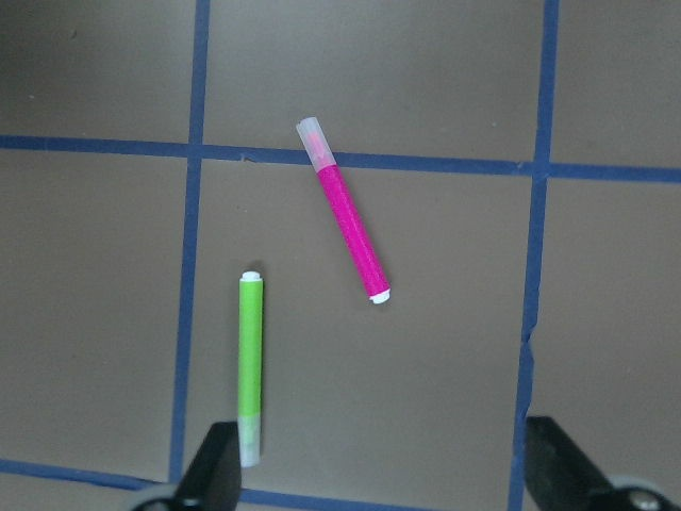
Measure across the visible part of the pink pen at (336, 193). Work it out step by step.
Physical span ~ 13.4 cm
Edge pixels: (305, 120), (383, 302)
Apparent span = sqrt((383 - 305)**2 + (302 - 120)**2) = 198 px
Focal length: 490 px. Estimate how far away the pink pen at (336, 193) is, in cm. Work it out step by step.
Distance = focal length * physical span / apparent span = 490 * 13.4 / 198 = 33.2 cm
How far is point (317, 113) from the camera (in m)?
0.346
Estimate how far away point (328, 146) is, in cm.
33.8
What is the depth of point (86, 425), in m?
0.362
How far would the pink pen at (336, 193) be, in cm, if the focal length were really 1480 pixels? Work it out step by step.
Distance = focal length * physical span / apparent span = 1480 * 13.4 / 198 = 100.2 cm
